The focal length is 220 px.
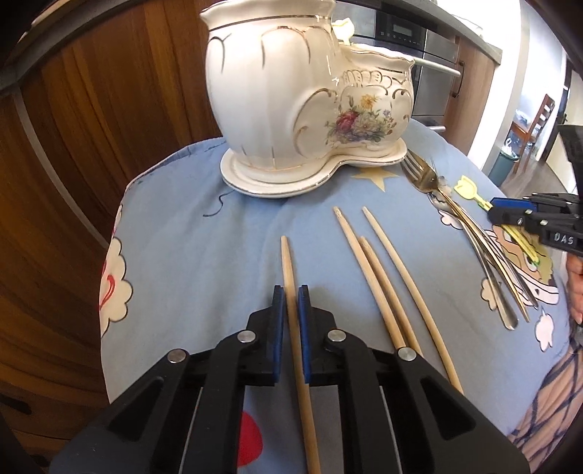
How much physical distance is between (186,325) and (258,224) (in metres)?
0.086

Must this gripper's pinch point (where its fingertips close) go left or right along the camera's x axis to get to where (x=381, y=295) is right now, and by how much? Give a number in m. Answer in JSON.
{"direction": "right", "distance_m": 0.056}

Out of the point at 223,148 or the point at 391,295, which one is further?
the point at 223,148

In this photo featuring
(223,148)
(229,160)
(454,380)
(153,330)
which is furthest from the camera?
(223,148)

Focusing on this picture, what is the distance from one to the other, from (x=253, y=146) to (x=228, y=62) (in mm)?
58

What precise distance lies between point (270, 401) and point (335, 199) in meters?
0.151

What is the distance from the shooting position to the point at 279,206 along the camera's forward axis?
0.565 feet

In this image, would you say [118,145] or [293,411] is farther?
[118,145]

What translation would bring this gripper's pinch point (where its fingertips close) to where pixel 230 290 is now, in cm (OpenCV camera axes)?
(-3.5, -0.4, 0.0)

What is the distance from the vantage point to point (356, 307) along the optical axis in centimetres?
12.4

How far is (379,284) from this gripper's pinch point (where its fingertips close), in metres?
0.058

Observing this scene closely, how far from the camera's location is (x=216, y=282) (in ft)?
0.436

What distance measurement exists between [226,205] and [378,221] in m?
0.120

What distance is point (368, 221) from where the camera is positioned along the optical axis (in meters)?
0.165

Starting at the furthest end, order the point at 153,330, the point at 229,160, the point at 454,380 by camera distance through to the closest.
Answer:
the point at 229,160
the point at 153,330
the point at 454,380

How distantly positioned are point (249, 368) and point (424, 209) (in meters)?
0.186

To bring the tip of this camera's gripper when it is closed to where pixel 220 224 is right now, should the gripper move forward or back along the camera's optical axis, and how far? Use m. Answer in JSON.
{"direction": "forward", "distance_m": 0.031}

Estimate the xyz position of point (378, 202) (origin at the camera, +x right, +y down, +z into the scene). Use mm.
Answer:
(75, -31, 178)

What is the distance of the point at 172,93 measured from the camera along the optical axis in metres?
0.265

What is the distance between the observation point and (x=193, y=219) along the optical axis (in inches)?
6.44

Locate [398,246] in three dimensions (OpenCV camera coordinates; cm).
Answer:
(8.0, 0.5, 14.9)

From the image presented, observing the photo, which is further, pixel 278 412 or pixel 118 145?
pixel 118 145

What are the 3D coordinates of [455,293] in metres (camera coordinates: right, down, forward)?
(0.117, 0.038, 0.123)

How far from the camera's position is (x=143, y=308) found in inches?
4.83

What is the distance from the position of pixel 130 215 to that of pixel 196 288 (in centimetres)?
10.6

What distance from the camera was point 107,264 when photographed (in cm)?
14.0

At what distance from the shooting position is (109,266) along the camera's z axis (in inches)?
5.48
